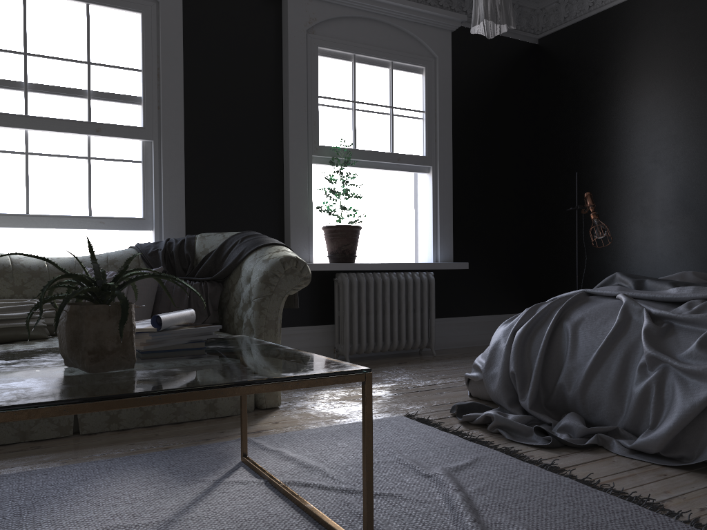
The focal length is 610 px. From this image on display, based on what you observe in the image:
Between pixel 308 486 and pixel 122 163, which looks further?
pixel 122 163

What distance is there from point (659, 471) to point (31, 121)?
4.55 meters

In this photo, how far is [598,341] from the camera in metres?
3.18

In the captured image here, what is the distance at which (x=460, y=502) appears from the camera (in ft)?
7.03

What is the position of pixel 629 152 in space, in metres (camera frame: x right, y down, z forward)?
(2.76, -1.25, 6.13)

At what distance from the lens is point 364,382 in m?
1.77

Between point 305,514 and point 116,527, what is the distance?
62cm

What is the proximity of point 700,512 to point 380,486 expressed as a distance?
1125 millimetres

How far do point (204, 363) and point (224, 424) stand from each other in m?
1.62

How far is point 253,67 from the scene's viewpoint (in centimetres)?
544

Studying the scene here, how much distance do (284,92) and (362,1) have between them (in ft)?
3.87

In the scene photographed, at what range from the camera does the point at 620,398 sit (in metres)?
2.98

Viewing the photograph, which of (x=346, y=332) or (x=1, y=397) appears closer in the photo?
(x=1, y=397)

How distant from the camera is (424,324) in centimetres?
592

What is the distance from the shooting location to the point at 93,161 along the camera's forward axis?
476cm

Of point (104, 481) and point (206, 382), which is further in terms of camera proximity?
point (104, 481)

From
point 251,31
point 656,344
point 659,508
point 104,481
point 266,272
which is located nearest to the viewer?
point 659,508

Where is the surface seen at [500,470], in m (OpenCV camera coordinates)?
(0.61, 0.81, 2.55)

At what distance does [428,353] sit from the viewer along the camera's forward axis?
6141mm

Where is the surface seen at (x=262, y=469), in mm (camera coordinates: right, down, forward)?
(-374, 792, 2520)

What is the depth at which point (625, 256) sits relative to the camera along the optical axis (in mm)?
6185

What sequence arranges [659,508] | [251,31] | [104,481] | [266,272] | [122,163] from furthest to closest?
[251,31] → [122,163] → [266,272] → [104,481] → [659,508]

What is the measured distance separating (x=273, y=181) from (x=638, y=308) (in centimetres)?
342
